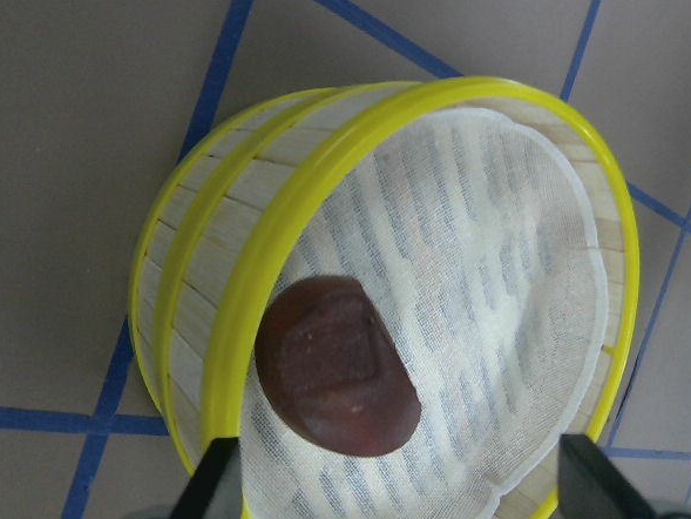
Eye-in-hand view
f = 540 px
What is the depth value of point x=340, y=280? Answer in a sentence.
=> Looking through the camera, point x=340, y=280 is about 7.7 inches away.
Distance of point x=278, y=202 from the lens? Answer in a sentence.
=> The distance from the camera to point x=278, y=202 comes out to 6.5 inches.
Determine whether point x=82, y=482 is located at a distance greater than 14 inches from the camera. (yes/no)
=> No.
